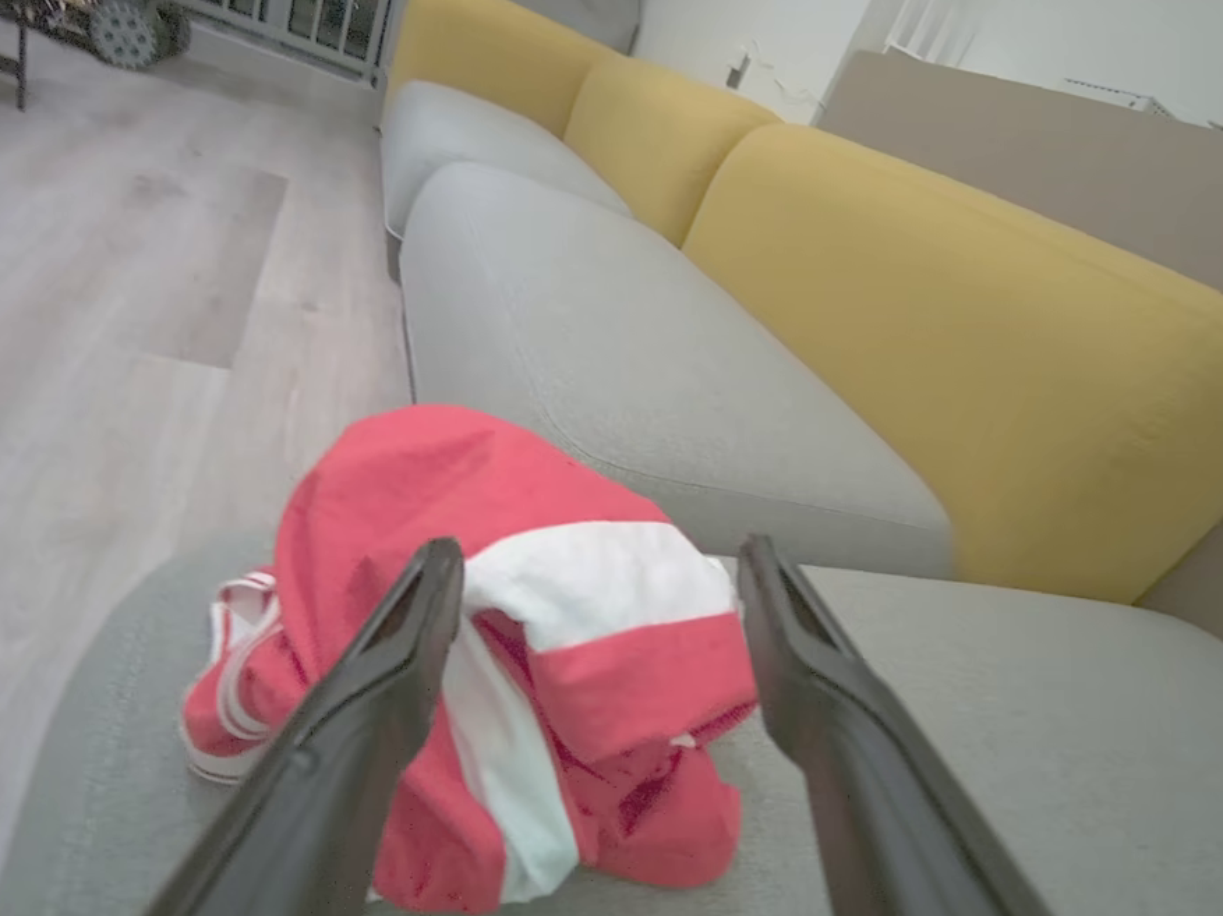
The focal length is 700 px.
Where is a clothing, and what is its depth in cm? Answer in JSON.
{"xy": [540, 502], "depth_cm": 23.7}
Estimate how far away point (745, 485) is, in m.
0.657
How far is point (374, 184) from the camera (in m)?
2.356
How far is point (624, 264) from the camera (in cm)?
112.0
